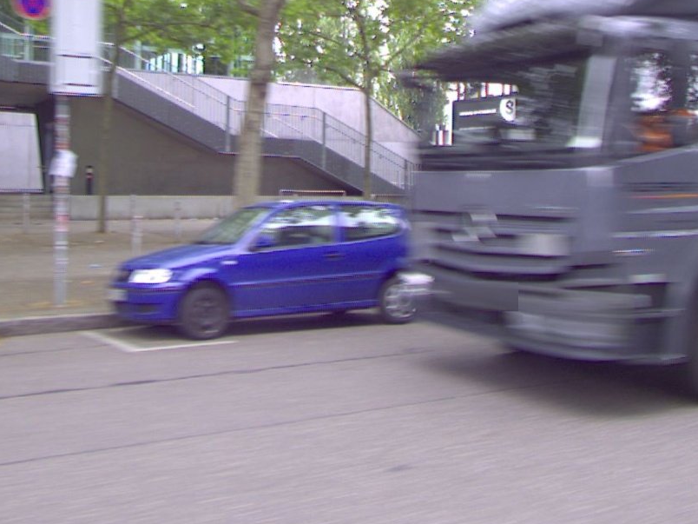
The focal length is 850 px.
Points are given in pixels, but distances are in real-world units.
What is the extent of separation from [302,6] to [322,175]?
31.0 ft

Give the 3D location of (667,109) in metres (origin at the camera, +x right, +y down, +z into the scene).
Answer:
(2.15, -1.01, 5.94)

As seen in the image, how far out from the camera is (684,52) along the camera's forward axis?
19.7 ft

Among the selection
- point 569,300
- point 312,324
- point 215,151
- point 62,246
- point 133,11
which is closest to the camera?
point 569,300

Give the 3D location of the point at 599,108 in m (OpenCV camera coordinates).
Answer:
(2.25, -1.35, 7.85)

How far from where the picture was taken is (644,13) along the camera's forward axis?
6234mm

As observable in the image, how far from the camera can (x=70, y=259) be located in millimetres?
13691

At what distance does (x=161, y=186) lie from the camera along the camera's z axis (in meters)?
28.2

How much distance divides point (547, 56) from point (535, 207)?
115 centimetres

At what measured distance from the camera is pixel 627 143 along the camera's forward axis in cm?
602

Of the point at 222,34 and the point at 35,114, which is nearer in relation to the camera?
the point at 222,34

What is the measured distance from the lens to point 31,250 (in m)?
14.6

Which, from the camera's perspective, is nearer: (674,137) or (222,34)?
(674,137)

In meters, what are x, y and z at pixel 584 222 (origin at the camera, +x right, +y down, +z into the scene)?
(1.65, -0.28, 6.20)

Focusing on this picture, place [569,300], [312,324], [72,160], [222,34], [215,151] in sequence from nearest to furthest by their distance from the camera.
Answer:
[569,300]
[312,324]
[222,34]
[72,160]
[215,151]

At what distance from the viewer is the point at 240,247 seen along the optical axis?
29.4 feet

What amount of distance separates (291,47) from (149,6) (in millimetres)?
3730

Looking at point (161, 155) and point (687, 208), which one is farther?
point (161, 155)

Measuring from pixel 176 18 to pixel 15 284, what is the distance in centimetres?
951

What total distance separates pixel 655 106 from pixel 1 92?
26.4 m

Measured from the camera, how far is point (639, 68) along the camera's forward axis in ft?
25.2

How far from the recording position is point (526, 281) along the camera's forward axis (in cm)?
670

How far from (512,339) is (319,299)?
2206 mm
